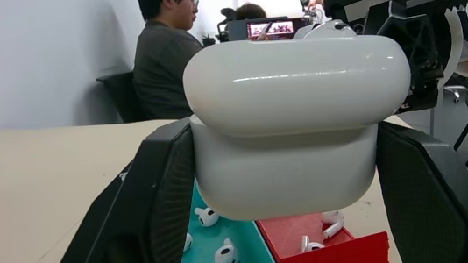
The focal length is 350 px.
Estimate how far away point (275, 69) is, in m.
0.08
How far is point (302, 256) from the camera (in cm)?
20.5
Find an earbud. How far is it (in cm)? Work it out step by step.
Position in the image: (227, 256)
Endpoints: (215, 253), (238, 253)
Apparent span = 238 − 215 = 23 px
Real span ≈ 1.7 cm
Depth = focal length × real span ÷ apparent span = 350 × 1.7 ÷ 23 = 25.9 cm
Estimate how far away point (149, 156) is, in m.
0.07
